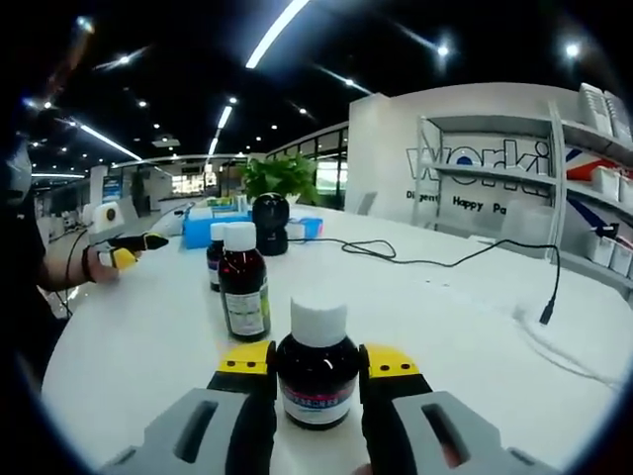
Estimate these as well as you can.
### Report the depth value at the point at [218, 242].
about 276 millimeters

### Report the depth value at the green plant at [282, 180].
about 771 millimeters

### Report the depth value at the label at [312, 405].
about 86 millimeters

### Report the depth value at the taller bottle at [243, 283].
about 168 millimeters

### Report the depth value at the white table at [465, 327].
about 204 millimeters

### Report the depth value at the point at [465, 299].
about 269 millimeters

